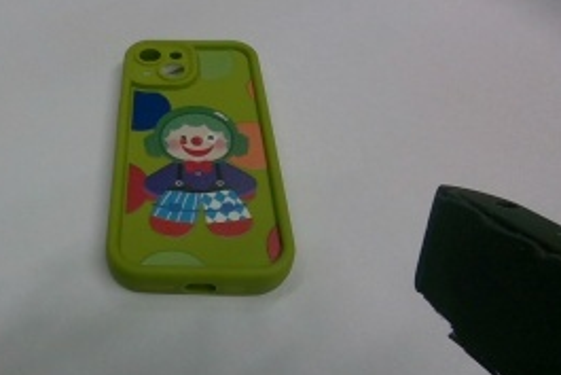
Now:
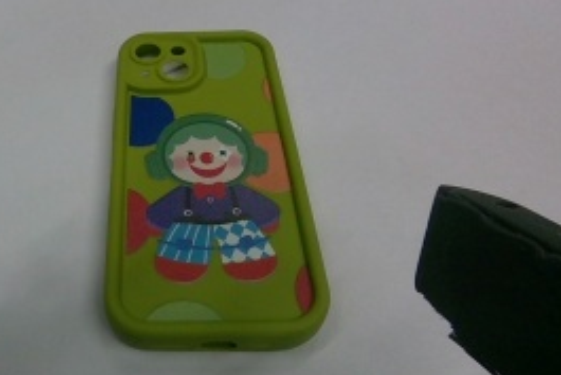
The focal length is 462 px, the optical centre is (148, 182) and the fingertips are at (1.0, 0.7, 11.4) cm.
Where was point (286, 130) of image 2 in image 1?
[265, 120]
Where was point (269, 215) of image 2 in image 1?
[248, 186]
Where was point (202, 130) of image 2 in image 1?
[193, 119]
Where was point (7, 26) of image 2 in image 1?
[26, 34]
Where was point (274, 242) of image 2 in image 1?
[250, 207]
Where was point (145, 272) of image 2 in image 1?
[141, 228]
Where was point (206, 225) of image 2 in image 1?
[194, 193]
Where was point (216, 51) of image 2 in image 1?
[209, 57]
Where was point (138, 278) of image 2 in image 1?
[135, 232]
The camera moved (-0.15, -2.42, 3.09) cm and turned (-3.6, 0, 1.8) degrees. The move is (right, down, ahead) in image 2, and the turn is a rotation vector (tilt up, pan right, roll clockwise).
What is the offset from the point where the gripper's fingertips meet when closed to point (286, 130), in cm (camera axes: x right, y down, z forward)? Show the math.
In image 1: (265, 120)
Lens distortion: small
Without the rotation = (265, 120) rotated by (3.6, 0, -1.8) degrees = (264, 86)
Shift in y = 86 − 130 = -44 px
Pixels from centre = 86 − 182 = -96 px
Depth = (focal length × move down − pixels from centre × move ahead) / shift = (462 × (-2.42) − (-96) × 3.09) / (-44) = (-1118.04 − (-296.64)) / (-44) = -821.4 / (-44) = 18.7 cm
Right of the camera = (x − centre x) × depth / focal length = (286 − 148) × 18.7 / 462 = 5.6 cm
Down from the camera = (y − centre y) × depth / focal length = (130 − 182) × 18.7 / 462 = -2.1 cm
Offset = (right, down, depth) − fingertips = (5.6, -2.1, 18.7) − (1.0, 0.7, 11.4) = (4.6, -2.8, 7.3) cm
If I closed now, would that point be between the fingertips? no
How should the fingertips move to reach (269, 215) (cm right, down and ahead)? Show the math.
In image 1: (248, 186)
Lens distortion: small
Without the rotation = (248, 186) rotated by (3.6, 0, -1.8) degrees = (248, 154)
Shift in y = 154 − 215 = -61 px
Pixels from centre = 154 − 182 = -28 px
Depth = (focal length × move down − pixels from centre × move ahead) / shift = (462 × (-2.42) − (-28) × 3.09) / (-61) = (-1118.04 − (-86.52)) / (-61) = -1031.52 / (-61) = 16.9 cm
Right of the camera = (x − centre x) × depth / focal length = (269 − 148) × 16.9 / 462 = 4.4 cm
Down from the camera = (y − centre y) × depth / focal length = (215 − 182) × 16.9 / 462 = 1.2 cm
Offset = (right, down, depth) − fingertips = (4.4, 1.2, 16.9) − (1.0, 0.7, 11.4) = (3.4, 0.5, 5.5) cm
If I closed now, would that point be between the fingertips? no
